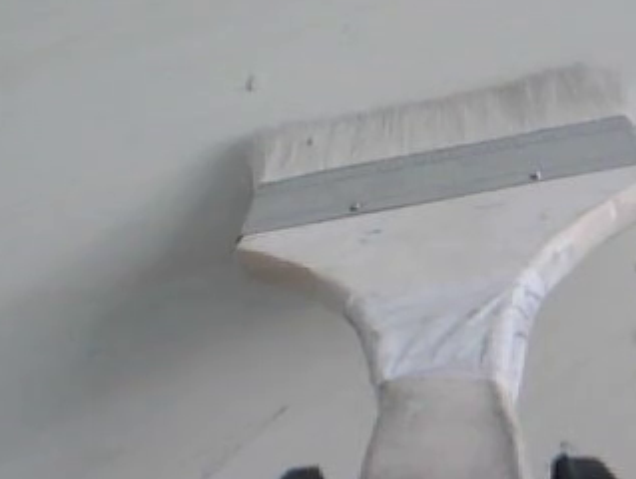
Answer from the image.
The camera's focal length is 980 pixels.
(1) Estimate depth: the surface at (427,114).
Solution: 26.8 cm.
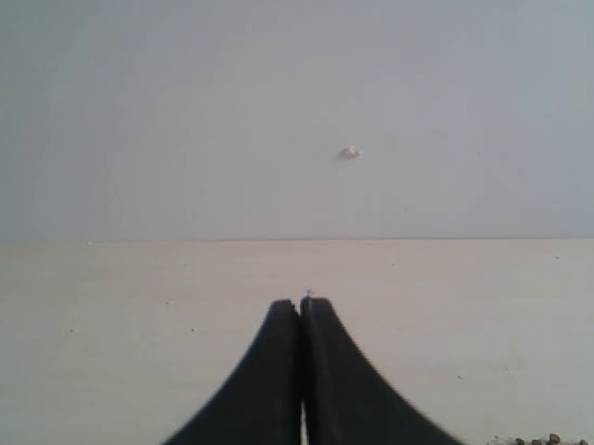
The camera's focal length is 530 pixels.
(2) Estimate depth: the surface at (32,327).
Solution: 51.4 cm.
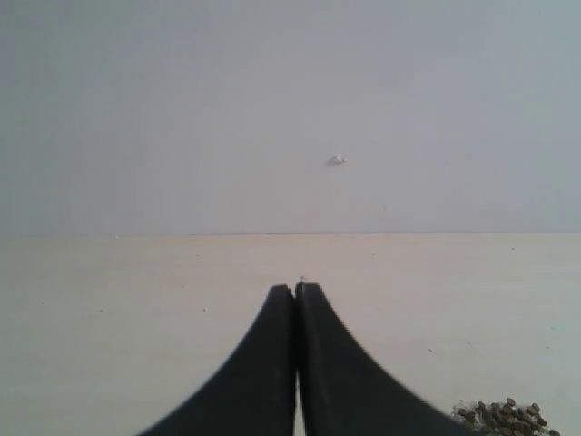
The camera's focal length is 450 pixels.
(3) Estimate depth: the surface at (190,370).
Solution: 42.3 cm.
